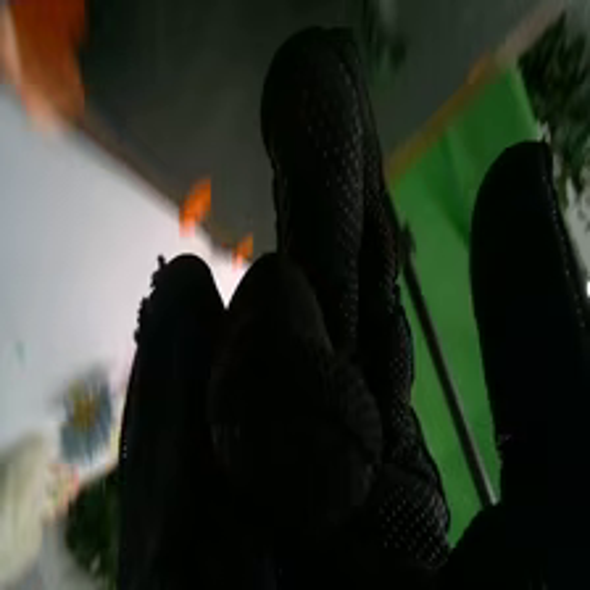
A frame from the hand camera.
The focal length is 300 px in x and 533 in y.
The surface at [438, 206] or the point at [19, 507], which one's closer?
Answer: The point at [19, 507] is the nearer one.
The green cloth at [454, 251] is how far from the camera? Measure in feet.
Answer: Somewhere near 4.1 feet.
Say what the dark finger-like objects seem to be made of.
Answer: They seem to be covered in a textured, dotted material, like fabric or rubber.
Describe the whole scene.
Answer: Dark, finger-like shapes fill the middle and right of the view, almost in silhouette. Behind them are a bright white area on the left, a dark grey area at the top and a flat green area on the right. A blurry blue flower-like shape, some dark greenery and a few orange patches are also visible.
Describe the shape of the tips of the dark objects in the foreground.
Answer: The tips are rounded, like fingertips.
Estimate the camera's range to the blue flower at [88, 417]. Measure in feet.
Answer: Around 0.6 feet.
